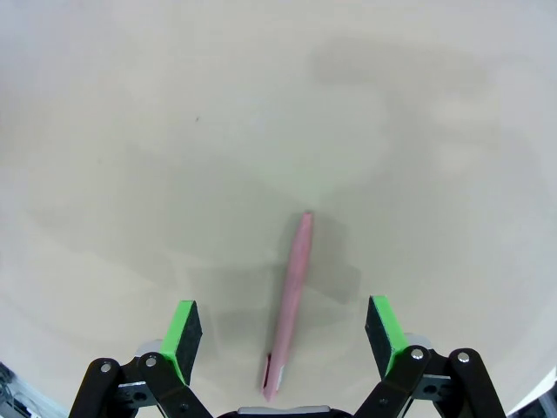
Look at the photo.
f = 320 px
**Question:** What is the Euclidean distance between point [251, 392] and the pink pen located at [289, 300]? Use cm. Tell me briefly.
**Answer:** Straight line: 9.6 cm.

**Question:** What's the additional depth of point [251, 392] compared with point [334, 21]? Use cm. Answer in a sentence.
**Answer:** That's about 9.4 cm.

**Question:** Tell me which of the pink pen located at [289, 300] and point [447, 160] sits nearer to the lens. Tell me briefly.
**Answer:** Closer: point [447, 160]

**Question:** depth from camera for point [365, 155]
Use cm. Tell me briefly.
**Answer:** Close to 13.0 cm.

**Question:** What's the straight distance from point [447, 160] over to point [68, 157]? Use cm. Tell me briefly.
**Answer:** Close to 19.2 cm.

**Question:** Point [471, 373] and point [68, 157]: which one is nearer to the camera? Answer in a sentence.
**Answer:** Point [471, 373] is in front.

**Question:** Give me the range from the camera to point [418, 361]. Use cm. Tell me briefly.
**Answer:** Approximately 9.3 cm.

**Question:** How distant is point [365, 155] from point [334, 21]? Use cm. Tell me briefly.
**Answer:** Roughly 5.8 cm in a straight line.

